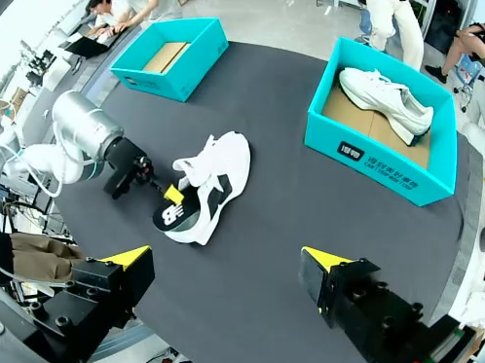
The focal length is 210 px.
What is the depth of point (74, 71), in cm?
116.1
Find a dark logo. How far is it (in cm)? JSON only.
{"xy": [347, 150], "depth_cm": 37.8}
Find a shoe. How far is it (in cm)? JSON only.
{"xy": [215, 177], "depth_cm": 44.8}
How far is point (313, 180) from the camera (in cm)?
44.9
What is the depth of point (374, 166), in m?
0.359
